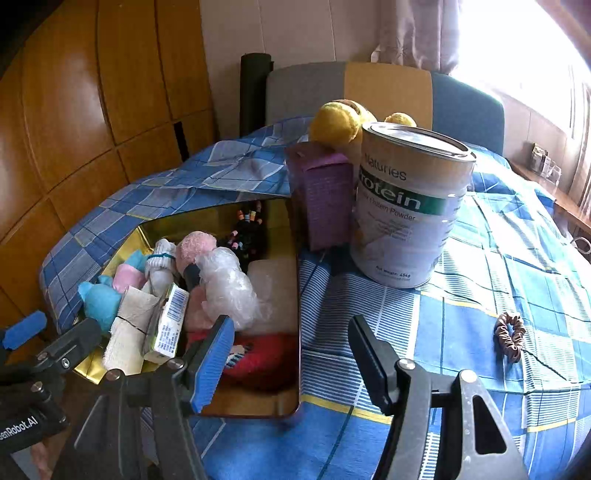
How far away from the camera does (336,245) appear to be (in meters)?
0.300

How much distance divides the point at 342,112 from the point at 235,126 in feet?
4.168

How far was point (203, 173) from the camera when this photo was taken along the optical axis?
1.975 ft

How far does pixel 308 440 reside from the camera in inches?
5.35

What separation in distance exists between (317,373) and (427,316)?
134mm

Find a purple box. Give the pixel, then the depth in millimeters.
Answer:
[321,196], 246 millimeters

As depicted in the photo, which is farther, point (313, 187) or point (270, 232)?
point (270, 232)

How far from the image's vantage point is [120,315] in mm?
188

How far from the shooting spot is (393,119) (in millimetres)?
231

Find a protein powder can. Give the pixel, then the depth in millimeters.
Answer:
[406,207], 180 millimeters

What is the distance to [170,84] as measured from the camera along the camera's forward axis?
811 millimetres

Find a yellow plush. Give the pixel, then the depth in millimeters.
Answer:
(336, 124), 223 millimeters

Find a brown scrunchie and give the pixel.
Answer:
(510, 334)

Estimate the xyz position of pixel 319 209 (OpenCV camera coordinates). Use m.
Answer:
(0.034, -0.057, 0.257)

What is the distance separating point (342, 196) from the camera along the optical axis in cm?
25.2

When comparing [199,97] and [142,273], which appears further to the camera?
[199,97]

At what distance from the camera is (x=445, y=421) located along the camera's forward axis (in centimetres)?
5.1

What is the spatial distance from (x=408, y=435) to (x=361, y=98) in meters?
1.004

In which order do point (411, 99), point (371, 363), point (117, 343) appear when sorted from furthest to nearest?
point (411, 99) > point (117, 343) > point (371, 363)

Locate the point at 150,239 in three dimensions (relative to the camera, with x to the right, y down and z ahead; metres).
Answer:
(-0.249, -0.034, 0.348)

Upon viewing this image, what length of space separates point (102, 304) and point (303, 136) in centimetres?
63.5
